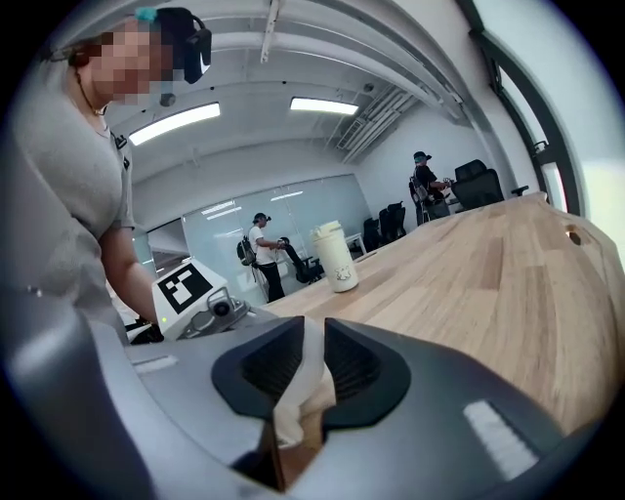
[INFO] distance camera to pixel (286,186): 126.6 in
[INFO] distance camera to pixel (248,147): 113.5 in
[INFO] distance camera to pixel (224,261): 104.6 in
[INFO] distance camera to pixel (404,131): 95.4 in
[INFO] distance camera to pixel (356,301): 11.7 in
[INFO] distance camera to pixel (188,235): 95.4 in
